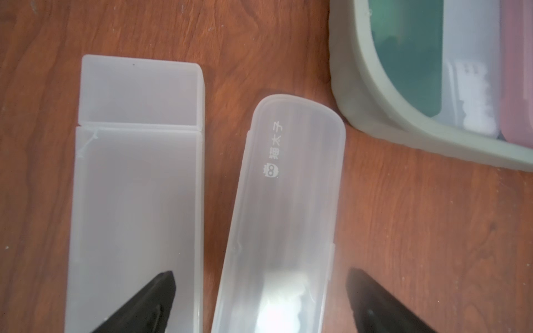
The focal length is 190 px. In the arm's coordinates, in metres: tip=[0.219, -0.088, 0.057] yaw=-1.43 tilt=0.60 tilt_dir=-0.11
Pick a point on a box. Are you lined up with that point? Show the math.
Box: at (355, 86)
Where the gripper would land if it went straight down: (254, 252)
Error right in the picture ≈ 0.055 m
Error up in the picture ≈ 0.099 m
Picture right, in the arm's axes = (cos(yaw), sin(yaw)) = (cos(-1.43), sin(-1.43)) = (0.140, -0.990)
Picture up, in the arm's axes = (-sin(yaw), cos(yaw)) = (0.990, 0.140)
Move = error right * picture right + error up * picture up = 0.055 * (0.140, -0.990) + 0.099 * (0.990, 0.140) = (0.106, -0.041) m
Target = tip + move = (0.219, -0.088) + (0.106, -0.041) = (0.325, -0.129) m
Length of the move = sqrt(0.106^2 + (-0.041)^2) = 0.114 m
Lined up (within 0.02 m)? 0.114 >= 0.02, so no
